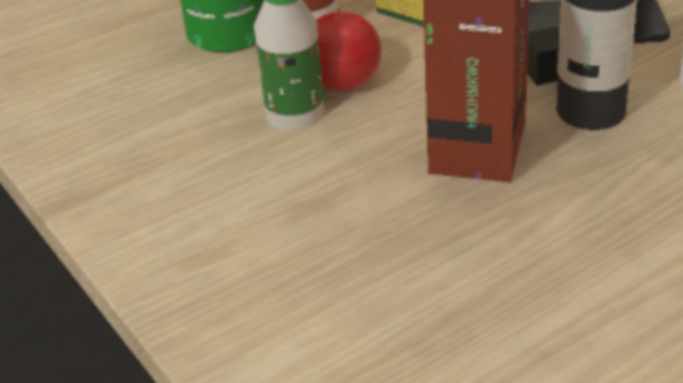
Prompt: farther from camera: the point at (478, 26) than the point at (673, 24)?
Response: No

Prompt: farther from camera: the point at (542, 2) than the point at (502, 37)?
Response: Yes

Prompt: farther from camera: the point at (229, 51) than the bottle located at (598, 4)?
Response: Yes

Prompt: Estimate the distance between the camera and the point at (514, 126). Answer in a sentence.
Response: From where the picture was taken, the point at (514, 126) is about 93.0 cm away.

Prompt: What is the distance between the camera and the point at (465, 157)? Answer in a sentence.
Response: The distance between the lens and the point at (465, 157) is 94.2 cm.

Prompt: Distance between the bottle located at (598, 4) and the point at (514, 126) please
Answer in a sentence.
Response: Between the bottle located at (598, 4) and the point at (514, 126), the distance is 11.5 cm.

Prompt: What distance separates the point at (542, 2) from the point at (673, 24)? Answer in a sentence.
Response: Measured in 3D, the distance from the point at (542, 2) to the point at (673, 24) is 12.7 cm.

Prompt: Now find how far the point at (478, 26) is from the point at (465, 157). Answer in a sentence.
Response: distance from the point at (465, 157) to the point at (478, 26) is roughly 12.1 cm

